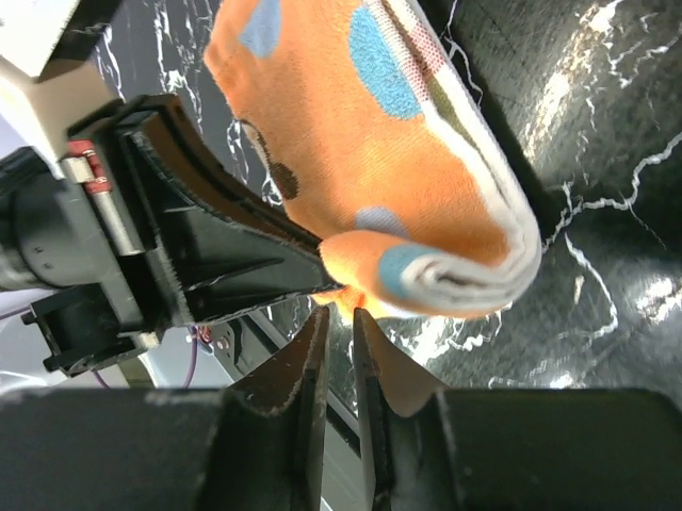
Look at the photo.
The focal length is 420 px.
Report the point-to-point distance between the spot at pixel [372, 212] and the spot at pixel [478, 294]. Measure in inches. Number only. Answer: 2.7
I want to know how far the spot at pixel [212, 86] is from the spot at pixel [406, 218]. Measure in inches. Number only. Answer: 7.7
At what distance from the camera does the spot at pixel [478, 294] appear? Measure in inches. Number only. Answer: 5.9
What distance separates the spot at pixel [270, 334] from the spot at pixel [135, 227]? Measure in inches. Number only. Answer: 9.5
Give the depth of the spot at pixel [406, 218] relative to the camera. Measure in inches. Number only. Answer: 7.3
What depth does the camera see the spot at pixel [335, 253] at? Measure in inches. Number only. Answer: 7.3
